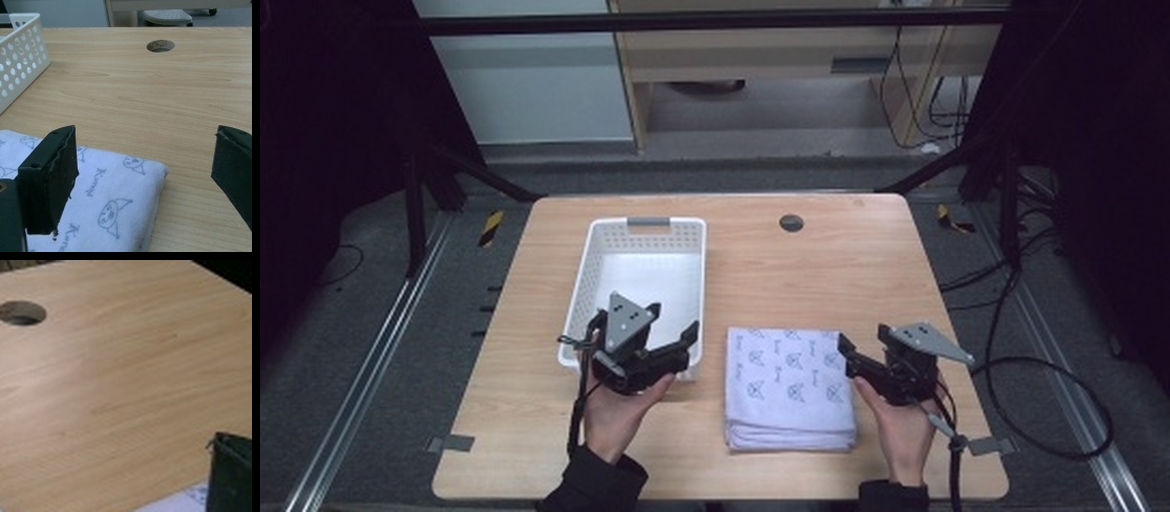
Give me the depth of pixel (83, 472). Report lengths in cm.
35.1 cm
Can you tell if pixel (11, 348) is more than 72 cm away from the camera? True or false?
false
How far away does pixel (139, 283) sit from the point where this was shot? Report lengths in cm.
59.8 cm
How far is pixel (207, 425) from where the picture was taken? Report lengths in cm.
41.6 cm
Less than 30 cm from the camera: is that where pixel (151, 433) is? True or false?
false
Say how much deeper pixel (137, 280) sits than pixel (112, 437). Report lengths in cm.
21.6 cm
Estimate the distance that separates pixel (139, 283) and pixel (11, 348). Report lengths in cm.
19.7 cm
Give the 3D distance separating pixel (112, 437) and pixel (137, 280). Report lengths in cm.
26.4 cm
